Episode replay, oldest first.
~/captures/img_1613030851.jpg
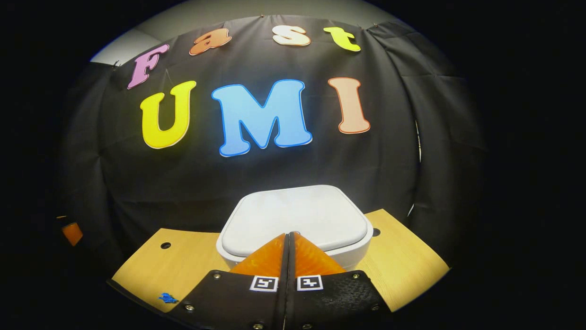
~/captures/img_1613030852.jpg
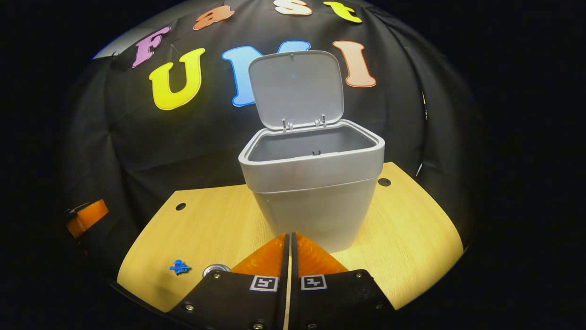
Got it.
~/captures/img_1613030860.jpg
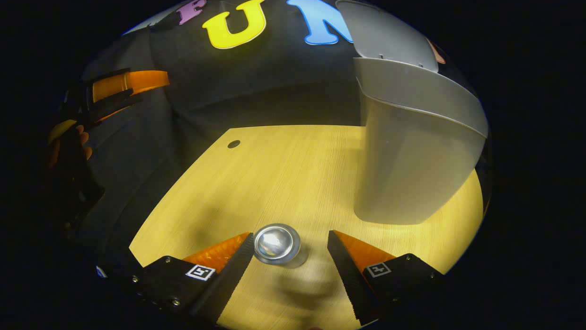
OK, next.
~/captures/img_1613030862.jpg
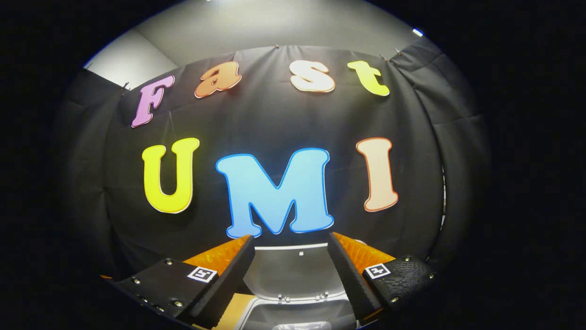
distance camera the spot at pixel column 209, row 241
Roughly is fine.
about 38 cm
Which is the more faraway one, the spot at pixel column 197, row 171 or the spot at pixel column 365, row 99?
the spot at pixel column 365, row 99
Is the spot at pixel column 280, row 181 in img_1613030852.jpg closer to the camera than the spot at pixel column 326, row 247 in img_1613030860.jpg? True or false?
true
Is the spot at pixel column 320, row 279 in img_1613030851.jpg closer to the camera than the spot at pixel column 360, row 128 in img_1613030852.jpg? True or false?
true
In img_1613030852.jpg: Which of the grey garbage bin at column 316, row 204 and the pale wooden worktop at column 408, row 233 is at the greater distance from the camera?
the pale wooden worktop
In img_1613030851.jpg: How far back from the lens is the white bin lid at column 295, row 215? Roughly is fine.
about 21 cm
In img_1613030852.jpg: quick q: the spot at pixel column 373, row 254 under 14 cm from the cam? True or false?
false
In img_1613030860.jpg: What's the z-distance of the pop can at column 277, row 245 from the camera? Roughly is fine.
about 15 cm
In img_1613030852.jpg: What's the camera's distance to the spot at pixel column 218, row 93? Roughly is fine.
about 46 cm
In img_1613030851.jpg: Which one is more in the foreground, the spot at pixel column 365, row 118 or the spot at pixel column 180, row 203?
the spot at pixel column 180, row 203
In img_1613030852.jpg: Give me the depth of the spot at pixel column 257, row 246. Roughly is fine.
about 33 cm
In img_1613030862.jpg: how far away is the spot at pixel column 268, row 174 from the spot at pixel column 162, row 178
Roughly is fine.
about 39 cm
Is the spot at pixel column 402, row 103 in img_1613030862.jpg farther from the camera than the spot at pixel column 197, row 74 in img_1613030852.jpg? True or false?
true
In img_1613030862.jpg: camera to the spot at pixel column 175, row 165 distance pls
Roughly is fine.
about 41 cm
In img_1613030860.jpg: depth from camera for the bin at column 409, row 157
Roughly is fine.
about 11 cm
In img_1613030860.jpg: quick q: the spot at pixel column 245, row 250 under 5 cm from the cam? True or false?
false
